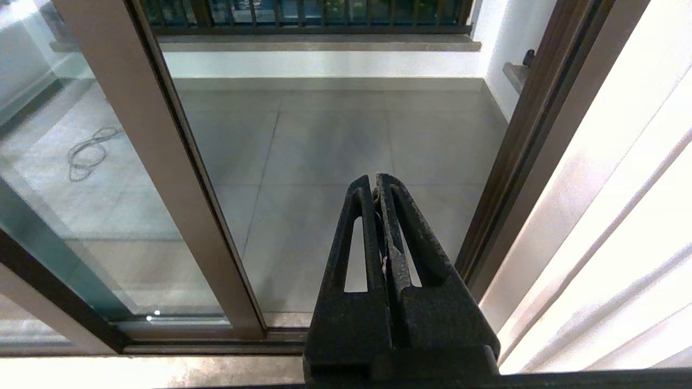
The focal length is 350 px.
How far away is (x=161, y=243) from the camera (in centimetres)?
81.1

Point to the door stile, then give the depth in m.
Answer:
[162,162], 0.567 m

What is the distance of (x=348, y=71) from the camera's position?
2025 mm

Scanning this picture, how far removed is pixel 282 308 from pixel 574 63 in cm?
101.7

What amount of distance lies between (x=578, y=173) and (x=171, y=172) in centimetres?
61.1

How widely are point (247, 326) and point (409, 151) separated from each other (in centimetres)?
108.0

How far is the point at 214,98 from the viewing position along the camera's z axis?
1.994 m

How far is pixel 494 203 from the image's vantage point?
632mm

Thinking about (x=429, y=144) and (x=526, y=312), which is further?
(x=429, y=144)

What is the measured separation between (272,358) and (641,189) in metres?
0.941

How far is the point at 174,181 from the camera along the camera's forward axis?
596 mm

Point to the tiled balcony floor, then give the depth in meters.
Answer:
(335, 146), 1.708 meters

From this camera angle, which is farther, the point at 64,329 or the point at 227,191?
the point at 227,191

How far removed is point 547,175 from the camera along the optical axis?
1.619 ft

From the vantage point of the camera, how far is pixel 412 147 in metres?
1.705

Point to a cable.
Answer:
(87, 154)

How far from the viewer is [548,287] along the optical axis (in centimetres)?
55.1

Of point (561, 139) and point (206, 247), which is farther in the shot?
point (206, 247)

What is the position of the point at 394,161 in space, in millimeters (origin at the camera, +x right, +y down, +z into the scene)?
(228, -170, 1632)

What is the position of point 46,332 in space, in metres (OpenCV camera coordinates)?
(-0.902, 0.405, 1.039)
